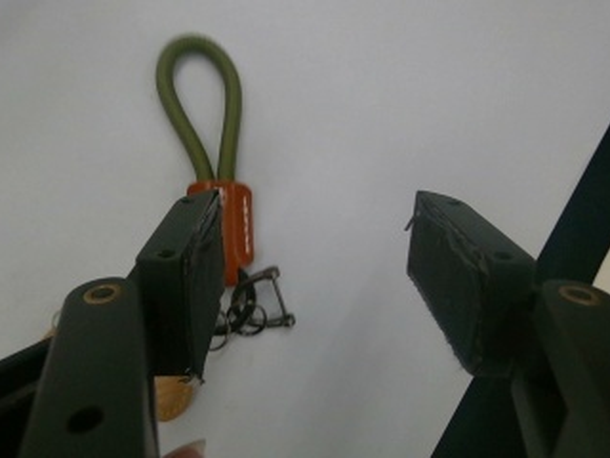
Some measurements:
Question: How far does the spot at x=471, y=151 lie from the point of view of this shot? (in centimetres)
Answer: 19.7 cm

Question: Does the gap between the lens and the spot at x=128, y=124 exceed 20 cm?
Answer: Nope

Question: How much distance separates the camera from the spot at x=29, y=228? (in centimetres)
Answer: 15.2 cm

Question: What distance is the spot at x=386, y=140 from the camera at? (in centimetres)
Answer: 18.8 cm

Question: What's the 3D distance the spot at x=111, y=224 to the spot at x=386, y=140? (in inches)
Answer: 4.8 in

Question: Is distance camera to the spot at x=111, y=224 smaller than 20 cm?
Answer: Yep

